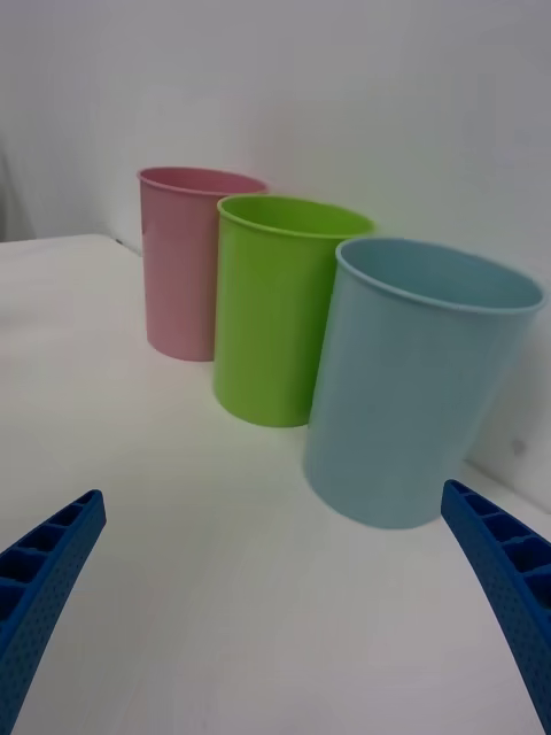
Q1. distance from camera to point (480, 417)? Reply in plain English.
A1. By my estimate, point (480, 417) is 0.358 m from the camera.

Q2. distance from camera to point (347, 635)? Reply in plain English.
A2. By my estimate, point (347, 635) is 0.321 m from the camera.

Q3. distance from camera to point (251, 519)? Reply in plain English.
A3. By my estimate, point (251, 519) is 0.400 m from the camera.

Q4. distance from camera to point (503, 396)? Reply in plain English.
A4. By my estimate, point (503, 396) is 0.456 m from the camera.

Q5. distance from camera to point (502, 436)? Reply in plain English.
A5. By my estimate, point (502, 436) is 0.469 m from the camera.

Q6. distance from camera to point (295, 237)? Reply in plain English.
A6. By my estimate, point (295, 237) is 0.395 m from the camera.

